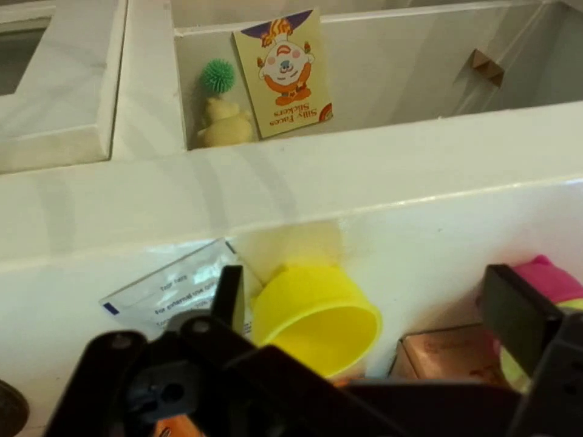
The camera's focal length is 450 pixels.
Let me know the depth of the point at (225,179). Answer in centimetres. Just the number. 21.3
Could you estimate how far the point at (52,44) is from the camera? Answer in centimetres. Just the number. 35.2
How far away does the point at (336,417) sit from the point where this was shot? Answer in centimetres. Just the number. 7.6
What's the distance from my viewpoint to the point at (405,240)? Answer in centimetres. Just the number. 21.7
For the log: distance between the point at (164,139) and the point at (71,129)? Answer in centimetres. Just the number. 5.4
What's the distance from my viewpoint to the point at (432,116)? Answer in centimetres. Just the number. 65.7
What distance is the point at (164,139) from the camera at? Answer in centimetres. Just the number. 28.5
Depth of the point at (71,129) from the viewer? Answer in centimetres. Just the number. 25.4
